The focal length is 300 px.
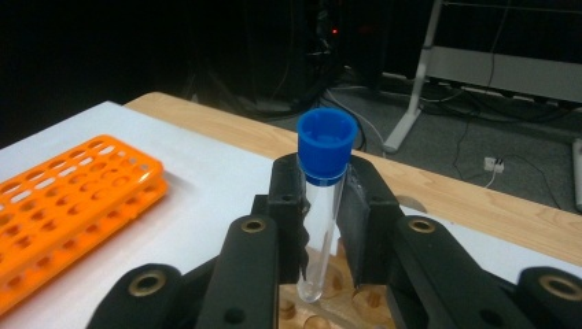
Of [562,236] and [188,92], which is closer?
[562,236]

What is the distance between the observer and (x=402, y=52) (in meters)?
1.93

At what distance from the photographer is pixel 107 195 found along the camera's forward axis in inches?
11.42

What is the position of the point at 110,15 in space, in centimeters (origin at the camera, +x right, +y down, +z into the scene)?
(-71.6, -59.1, 117.9)

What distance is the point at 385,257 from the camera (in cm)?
7.8

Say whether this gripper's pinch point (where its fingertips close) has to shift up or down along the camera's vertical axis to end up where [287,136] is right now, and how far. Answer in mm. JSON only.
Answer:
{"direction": "up", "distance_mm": 51}

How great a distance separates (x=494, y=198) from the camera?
359 millimetres

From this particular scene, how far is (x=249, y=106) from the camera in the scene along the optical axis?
1.59 meters

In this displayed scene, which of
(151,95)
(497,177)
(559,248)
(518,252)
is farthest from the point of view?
(497,177)

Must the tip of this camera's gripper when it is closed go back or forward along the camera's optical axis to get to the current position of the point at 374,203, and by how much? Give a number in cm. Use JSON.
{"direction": "back", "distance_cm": 3.9}

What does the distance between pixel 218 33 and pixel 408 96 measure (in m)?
1.20

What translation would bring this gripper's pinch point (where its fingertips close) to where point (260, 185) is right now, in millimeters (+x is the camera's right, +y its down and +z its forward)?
(-45, 20, 249)

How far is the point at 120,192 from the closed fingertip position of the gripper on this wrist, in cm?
25.4

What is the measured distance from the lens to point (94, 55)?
116.2cm

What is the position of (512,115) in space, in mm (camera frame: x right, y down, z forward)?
(1231, -265, 1639)

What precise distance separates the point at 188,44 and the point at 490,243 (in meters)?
1.51

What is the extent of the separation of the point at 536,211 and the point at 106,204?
461 millimetres

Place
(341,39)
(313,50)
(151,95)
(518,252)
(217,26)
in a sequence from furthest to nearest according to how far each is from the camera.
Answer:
(341,39) > (313,50) > (217,26) > (151,95) > (518,252)

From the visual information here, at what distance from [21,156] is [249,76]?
1.13 meters

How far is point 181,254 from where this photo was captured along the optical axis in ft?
0.95

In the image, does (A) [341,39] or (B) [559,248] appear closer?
(B) [559,248]

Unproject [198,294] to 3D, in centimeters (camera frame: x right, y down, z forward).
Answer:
(-1.9, 2.7, 6.1)

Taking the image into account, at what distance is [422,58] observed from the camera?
144.0cm

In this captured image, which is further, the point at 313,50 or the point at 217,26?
the point at 313,50

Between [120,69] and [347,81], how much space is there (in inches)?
55.03

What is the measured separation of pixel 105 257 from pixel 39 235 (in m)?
0.06

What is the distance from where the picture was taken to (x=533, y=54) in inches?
57.93
